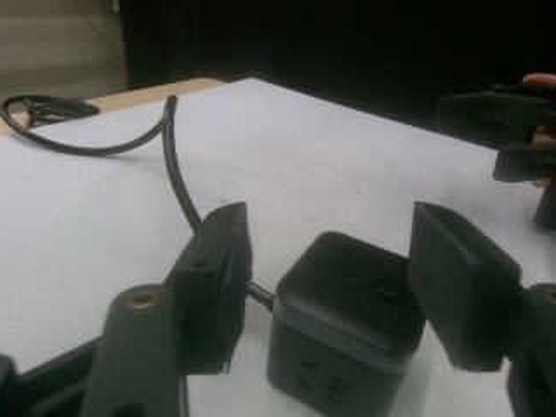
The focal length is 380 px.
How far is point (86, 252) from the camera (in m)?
0.239
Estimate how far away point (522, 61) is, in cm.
75.2
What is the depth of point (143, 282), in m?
0.225
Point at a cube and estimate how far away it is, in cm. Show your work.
Pixel: (346, 317)
Edges: (273, 301), (412, 354)
Apparent size = √((412 − 273)² + (354 − 301)²) = 149 px
Real size ≈ 5.7 cm
Distance from the camera = focal length × real size / apparent size = 380 × 5.7 / 149 = 14.5 cm
